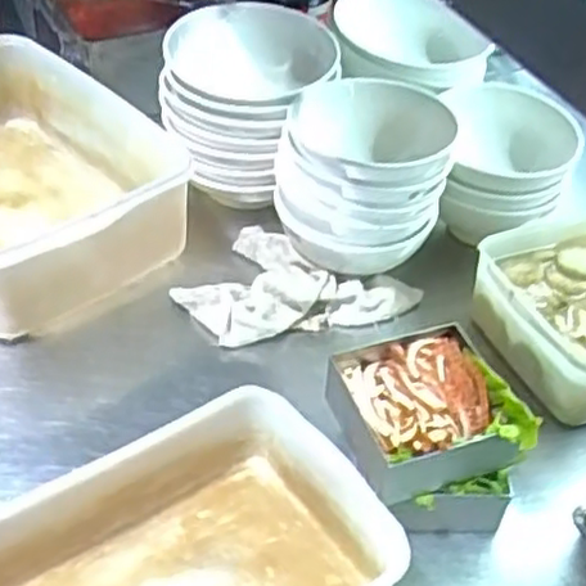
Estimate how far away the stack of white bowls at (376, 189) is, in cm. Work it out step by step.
Opposite edges: (364, 78), (364, 276)
Actual size: about 21.1 cm
Size in the image = 276 - 78 = 198 px
Focal length: about 860 px
Distance from the camera = focal length * actual size / size in the image = 860 * 21.1 / 198 = 91.6 cm
